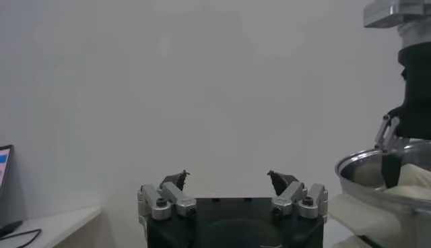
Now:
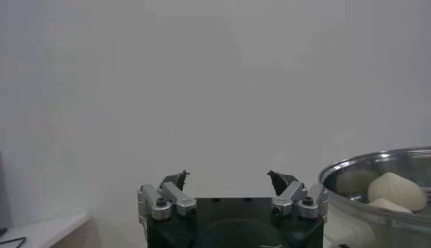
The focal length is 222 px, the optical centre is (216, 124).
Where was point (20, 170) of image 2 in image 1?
[34, 164]
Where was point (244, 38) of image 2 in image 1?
[255, 29]
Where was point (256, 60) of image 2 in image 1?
[267, 52]
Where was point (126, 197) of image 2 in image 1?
[137, 191]
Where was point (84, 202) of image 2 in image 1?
[96, 196]
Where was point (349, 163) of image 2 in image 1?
[366, 154]
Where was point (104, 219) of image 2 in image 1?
[115, 213]
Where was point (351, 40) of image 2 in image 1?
[365, 30]
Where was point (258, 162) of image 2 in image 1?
[270, 156]
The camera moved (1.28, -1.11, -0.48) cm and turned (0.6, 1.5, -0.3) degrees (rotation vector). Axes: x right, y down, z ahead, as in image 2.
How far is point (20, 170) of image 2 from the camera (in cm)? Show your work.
Match in image 1: (34, 164)
Lens distortion: small
With the camera's turn undone = (34, 164) rotated by (-0.6, -1.5, 0.3) degrees = (23, 166)
Disparity in y = 166 - 170 = -4 px, too small to triangulate
Depth by eye ≈ 66.3 cm
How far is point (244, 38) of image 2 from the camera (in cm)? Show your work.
Match in image 1: (255, 29)
Lens distortion: small
With the camera's turn undone = (255, 29) rotated by (-0.6, -1.5, 0.3) degrees = (249, 32)
Disparity in y = 32 - 38 = -6 px, too small to triangulate
Depth by eye ≈ 59.1 cm
